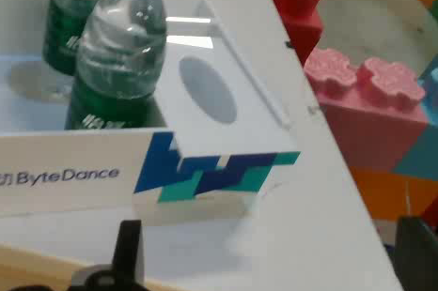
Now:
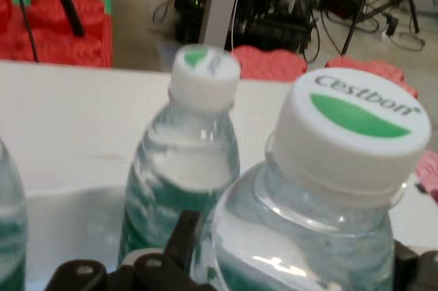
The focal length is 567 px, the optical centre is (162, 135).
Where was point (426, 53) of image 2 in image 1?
out of view
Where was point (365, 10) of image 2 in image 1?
out of view
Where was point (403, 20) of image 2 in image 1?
out of view
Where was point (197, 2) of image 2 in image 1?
out of view
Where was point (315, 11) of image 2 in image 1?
out of view
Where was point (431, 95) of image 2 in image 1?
[370, 22]
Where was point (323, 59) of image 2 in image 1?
out of view
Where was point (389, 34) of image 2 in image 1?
out of view
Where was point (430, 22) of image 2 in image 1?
out of view
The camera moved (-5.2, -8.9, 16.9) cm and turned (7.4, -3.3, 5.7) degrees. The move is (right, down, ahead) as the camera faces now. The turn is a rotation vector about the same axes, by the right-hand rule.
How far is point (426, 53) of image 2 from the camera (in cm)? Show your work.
Match in image 1: out of view, so can't triangulate
Depth by eye ≈ 220.4 cm
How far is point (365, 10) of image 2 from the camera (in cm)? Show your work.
Match in image 1: out of view, so can't triangulate
Depth by eye ≈ 232.3 cm
